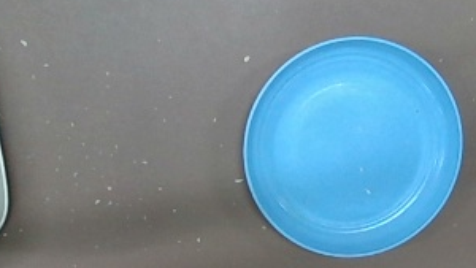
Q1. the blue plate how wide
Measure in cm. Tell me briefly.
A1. About 19.8 cm across.

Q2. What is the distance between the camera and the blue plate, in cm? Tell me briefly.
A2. Estimated at 56.3 cm.

